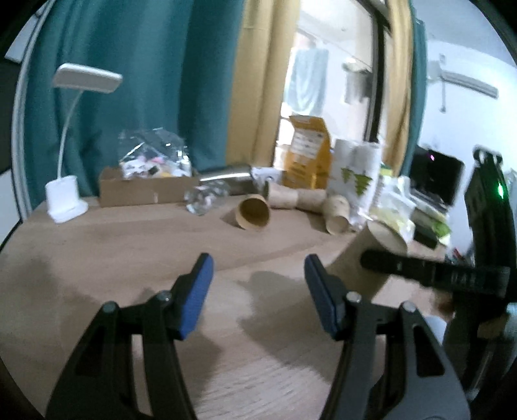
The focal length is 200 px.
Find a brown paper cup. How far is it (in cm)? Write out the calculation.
Position in the image: (252, 213)
Opposite edges: (235, 212), (269, 212)
Size in the image = 269 - 235 = 34 px
Actual size ≈ 7.1 cm
Distance from the camera = focal length · actual size / size in the image = 200 · 7.1 / 34 = 41.8 cm
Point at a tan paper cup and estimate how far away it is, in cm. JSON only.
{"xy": [336, 207], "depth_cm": 42.5}
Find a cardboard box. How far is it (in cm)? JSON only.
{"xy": [117, 191], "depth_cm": 37.5}
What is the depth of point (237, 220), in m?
0.40
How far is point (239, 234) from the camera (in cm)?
38.0
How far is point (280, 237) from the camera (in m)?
0.39
